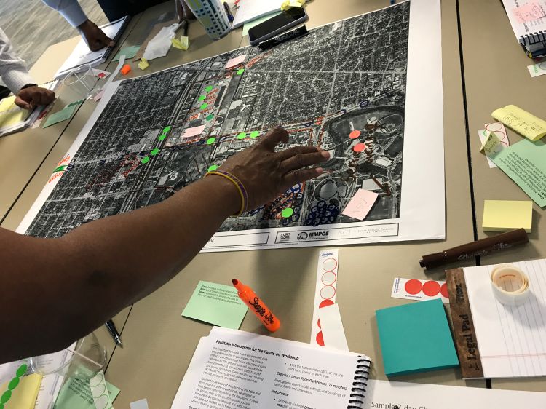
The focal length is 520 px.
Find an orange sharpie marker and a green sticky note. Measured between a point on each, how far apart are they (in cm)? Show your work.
Orange sharpie marker: at (257, 306), depth: about 59.4 cm
Green sticky note: at (416, 338), depth: about 54.8 cm
Offset across the image: about 17.0 cm
Depth offset = 59.4 - 54.8 = 4.6 cm
Straight-line distance = sqrt(offset across the image^2 + depth offset^2) = sqrt(17.0^2 + 4.6^2) = 17.6 cm
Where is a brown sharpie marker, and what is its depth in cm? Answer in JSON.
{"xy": [476, 249], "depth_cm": 57.4}
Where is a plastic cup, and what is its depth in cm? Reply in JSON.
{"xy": [73, 359], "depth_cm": 67.7}
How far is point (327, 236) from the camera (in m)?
0.668
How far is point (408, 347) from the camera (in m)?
0.545
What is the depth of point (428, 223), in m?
0.623
